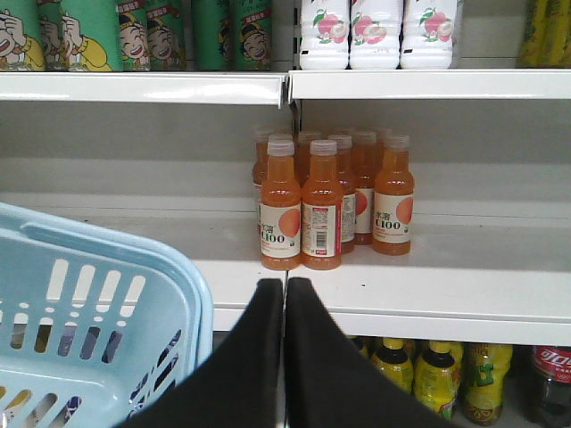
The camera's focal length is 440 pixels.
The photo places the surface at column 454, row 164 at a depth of 33.5 inches.
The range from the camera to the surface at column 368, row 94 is 18.8 inches.
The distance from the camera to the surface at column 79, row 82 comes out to 19.6 inches.
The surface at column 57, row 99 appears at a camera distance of 19.9 inches.
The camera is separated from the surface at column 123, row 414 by 12.4 inches.
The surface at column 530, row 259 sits 28.5 inches from the camera.
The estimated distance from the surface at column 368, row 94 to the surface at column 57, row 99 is 13.8 inches.
